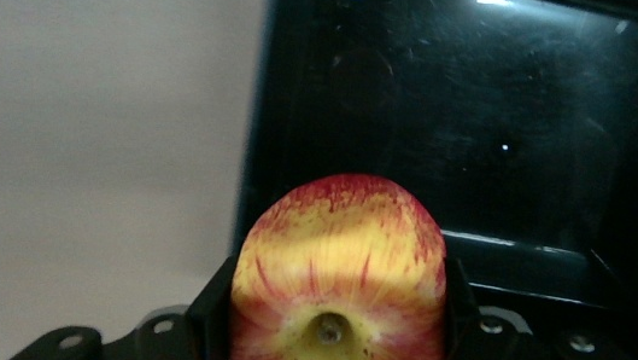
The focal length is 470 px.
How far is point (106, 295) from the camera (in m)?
0.353
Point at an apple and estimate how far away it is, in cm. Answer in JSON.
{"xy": [340, 288], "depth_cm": 11.9}
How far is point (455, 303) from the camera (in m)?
0.128
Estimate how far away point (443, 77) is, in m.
0.309
